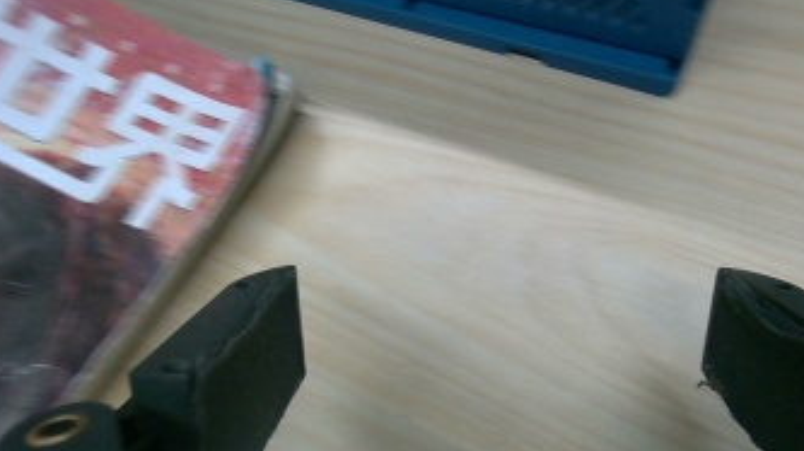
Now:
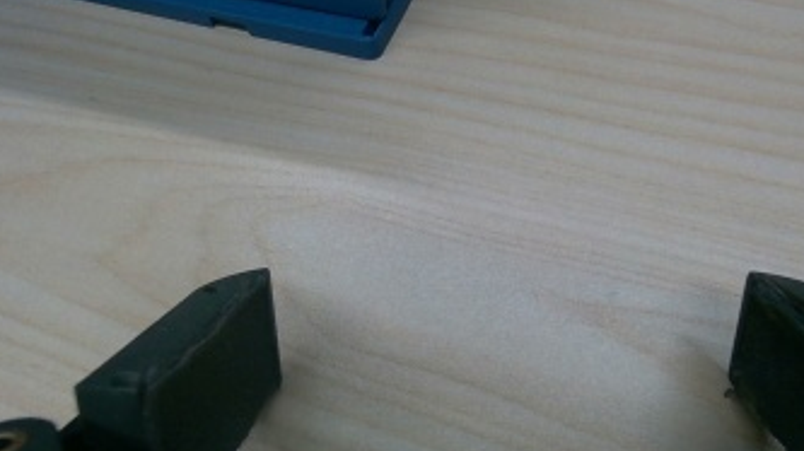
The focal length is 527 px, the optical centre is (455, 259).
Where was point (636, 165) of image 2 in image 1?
out of view
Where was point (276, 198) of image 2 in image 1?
[592, 230]
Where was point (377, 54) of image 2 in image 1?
[670, 91]
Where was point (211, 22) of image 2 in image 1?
[505, 50]
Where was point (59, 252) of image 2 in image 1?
[401, 262]
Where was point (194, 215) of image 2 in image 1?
[517, 240]
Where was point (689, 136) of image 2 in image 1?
out of view
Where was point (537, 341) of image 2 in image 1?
out of view
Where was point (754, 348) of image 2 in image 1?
on the gripper
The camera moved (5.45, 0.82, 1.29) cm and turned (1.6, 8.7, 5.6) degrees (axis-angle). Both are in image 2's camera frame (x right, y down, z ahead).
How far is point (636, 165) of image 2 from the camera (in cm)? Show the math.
Match in image 1: out of view, so can't triangulate
Depth by eye ≈ 12.6 cm
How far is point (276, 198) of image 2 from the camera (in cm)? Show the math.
Match in image 1: (592, 230)
Lens distortion: small
Without the rotation = (592, 230) rotated by (-1.6, -8.7, -5.6) degrees = (507, 236)
Shift in x = 507 − 276 = 231 px
Pixels from centre = 507 − 455 = 52 px
Depth = (focal length × move right − pixels from centre × move ahead) ÷ shift = (527 × 5.45 − 52 × 1.29) ÷ 231 = (2872.15 − 67.08) ÷ 231 = 2805.07 ÷ 231 = 12.1 cm
